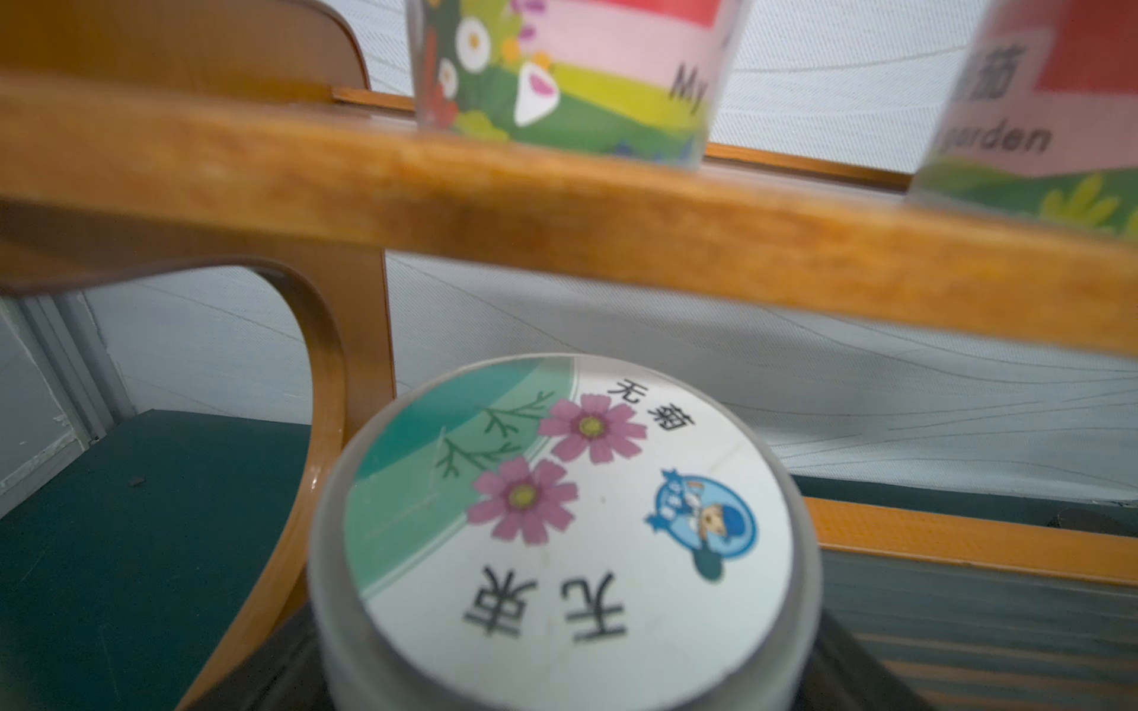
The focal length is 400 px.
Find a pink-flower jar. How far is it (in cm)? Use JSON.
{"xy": [598, 77], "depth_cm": 5.2}
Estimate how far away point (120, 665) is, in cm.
22.9
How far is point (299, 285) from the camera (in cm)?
10.3
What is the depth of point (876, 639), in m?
0.139
